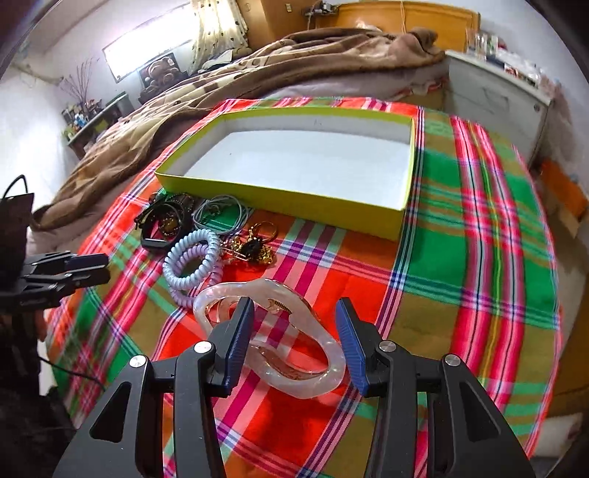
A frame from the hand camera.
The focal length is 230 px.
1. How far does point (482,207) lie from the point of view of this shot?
Roughly 15 cm.
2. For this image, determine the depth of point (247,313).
10 cm, roughly.
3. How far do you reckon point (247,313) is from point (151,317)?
12 cm
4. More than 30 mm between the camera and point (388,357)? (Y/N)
Y
